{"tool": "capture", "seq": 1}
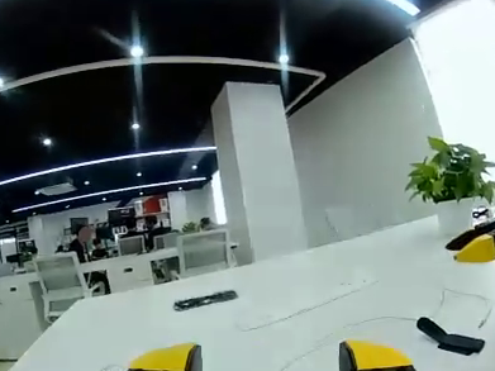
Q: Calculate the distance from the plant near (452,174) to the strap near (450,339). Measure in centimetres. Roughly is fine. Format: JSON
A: {"result_cm": 71}
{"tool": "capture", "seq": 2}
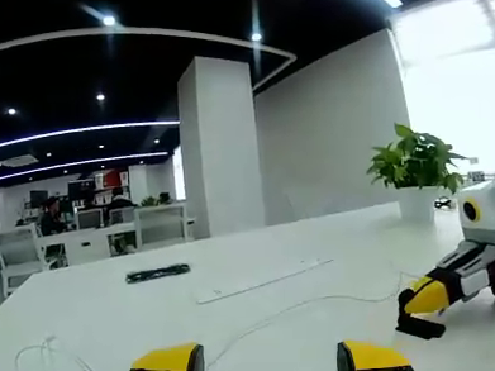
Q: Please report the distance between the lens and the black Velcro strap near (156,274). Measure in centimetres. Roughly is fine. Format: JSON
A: {"result_cm": 57}
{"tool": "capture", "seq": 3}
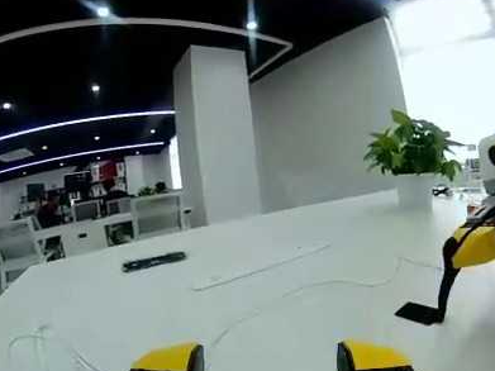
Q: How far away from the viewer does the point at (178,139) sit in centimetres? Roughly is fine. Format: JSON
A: {"result_cm": 306}
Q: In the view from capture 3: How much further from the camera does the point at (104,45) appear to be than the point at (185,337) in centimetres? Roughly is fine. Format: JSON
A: {"result_cm": 236}
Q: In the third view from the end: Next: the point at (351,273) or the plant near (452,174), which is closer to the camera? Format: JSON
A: {"result": "point at (351,273)"}
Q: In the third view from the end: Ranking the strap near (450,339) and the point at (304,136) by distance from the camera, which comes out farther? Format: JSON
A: {"result": "point at (304,136)"}
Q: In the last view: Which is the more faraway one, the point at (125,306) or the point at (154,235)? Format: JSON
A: {"result": "point at (154,235)"}
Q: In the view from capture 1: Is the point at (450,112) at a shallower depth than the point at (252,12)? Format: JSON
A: {"result": true}
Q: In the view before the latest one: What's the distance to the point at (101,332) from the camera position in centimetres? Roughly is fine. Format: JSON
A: {"result_cm": 29}
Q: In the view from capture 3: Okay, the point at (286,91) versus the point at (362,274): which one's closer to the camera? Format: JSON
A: {"result": "point at (362,274)"}
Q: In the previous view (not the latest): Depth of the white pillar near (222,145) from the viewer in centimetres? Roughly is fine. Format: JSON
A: {"result_cm": 280}
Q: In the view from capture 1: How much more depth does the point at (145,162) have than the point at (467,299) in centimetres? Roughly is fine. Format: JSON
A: {"result_cm": 479}
